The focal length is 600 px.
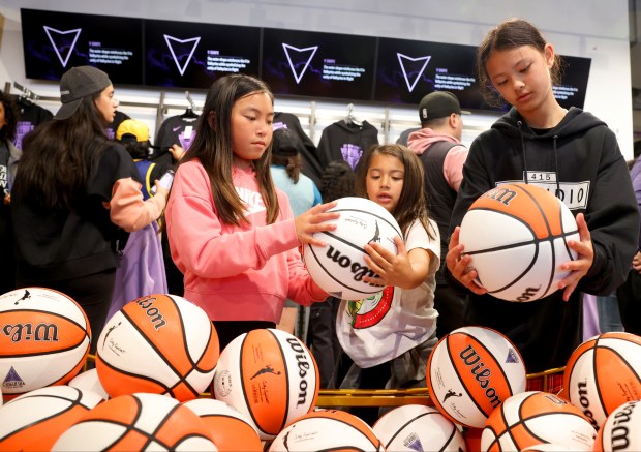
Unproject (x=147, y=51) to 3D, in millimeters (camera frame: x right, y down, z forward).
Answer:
(-1976, -1994, 6883)

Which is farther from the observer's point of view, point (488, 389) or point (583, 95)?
point (583, 95)

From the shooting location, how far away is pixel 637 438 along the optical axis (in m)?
1.40

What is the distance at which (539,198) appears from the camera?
1888 mm

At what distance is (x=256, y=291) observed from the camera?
2.35 meters

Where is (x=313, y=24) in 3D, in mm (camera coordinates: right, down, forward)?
(-81, -2416, 7227)

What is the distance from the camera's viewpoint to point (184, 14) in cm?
709

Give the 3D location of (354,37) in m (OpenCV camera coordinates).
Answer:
(0.40, -2.21, 7.10)

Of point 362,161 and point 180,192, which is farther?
point 362,161

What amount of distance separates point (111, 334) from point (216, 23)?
19.5ft

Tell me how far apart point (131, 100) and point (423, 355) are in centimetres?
539

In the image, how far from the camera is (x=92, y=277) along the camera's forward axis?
11.2ft

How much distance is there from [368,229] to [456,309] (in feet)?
5.16

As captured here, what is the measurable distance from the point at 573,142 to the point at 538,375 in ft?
2.86

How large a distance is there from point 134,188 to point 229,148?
1.19 metres

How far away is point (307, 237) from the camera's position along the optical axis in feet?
6.68

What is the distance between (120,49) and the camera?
682 cm

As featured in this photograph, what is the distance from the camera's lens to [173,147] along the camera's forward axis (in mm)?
5883

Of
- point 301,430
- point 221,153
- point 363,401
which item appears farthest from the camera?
point 221,153

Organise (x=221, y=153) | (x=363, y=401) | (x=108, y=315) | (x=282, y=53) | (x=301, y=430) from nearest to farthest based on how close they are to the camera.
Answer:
(x=301, y=430)
(x=363, y=401)
(x=221, y=153)
(x=108, y=315)
(x=282, y=53)

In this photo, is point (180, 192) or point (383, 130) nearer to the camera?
point (180, 192)

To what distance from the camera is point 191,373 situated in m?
1.79

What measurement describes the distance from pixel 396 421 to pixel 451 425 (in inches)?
6.9
